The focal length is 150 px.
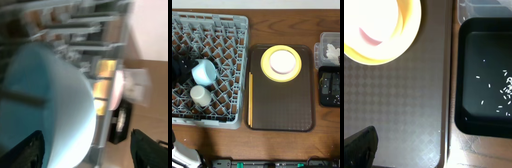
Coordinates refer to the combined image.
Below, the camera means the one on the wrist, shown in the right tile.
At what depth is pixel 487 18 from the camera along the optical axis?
22.7cm

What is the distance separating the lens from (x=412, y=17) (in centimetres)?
28.8

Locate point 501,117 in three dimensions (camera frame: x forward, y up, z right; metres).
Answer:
(0.258, -0.061, 0.131)

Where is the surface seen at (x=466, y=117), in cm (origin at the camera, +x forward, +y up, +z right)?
(27.5, -6.3, 7.3)

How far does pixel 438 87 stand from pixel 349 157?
0.728 feet

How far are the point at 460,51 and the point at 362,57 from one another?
0.634 ft

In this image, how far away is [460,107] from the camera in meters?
0.275

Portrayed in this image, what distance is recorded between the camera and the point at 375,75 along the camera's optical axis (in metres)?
0.325

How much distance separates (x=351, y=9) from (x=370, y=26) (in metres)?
0.050

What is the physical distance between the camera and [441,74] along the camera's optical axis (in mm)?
286

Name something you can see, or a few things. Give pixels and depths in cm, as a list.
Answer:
- black tray (486, 70): 26.3 cm

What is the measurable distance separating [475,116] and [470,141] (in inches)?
1.92

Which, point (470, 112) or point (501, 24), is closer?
point (501, 24)

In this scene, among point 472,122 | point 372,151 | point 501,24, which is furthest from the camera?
point 472,122

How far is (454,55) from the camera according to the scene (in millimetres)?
279

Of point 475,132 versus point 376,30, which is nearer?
point 475,132

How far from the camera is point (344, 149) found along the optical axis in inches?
2.85

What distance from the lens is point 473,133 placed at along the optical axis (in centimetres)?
24.3
